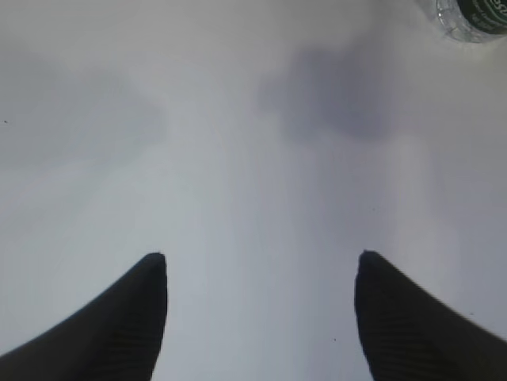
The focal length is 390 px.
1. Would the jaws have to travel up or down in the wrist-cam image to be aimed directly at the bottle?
up
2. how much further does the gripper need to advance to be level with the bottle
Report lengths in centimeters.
17.8
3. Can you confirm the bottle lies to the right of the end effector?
Yes
